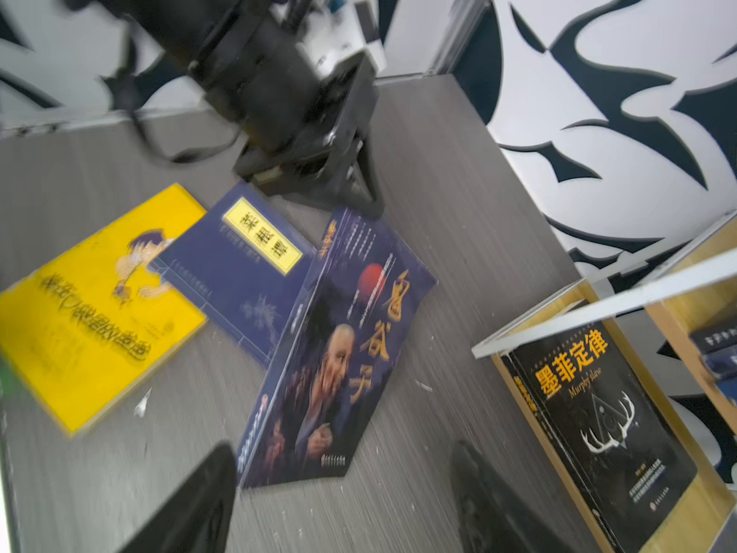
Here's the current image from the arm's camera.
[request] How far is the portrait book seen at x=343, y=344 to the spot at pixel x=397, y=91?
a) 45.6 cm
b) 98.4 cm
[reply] a)
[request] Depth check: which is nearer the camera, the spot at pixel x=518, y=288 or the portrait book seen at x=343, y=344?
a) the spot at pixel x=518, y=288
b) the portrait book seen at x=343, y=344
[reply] b)
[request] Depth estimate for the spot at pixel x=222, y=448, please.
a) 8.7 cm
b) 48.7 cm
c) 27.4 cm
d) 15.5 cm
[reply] a)
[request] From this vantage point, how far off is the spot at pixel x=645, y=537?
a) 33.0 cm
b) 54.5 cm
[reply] a)
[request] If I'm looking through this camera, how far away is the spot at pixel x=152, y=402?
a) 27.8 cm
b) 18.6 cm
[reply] a)
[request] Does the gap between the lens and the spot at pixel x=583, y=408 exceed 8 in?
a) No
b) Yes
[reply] b)
